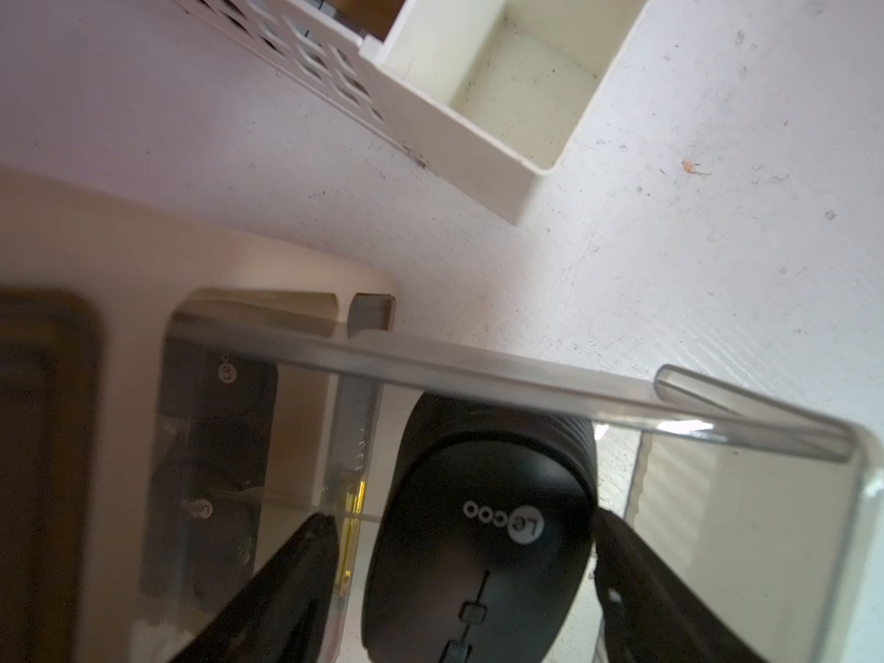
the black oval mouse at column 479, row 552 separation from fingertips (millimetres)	7
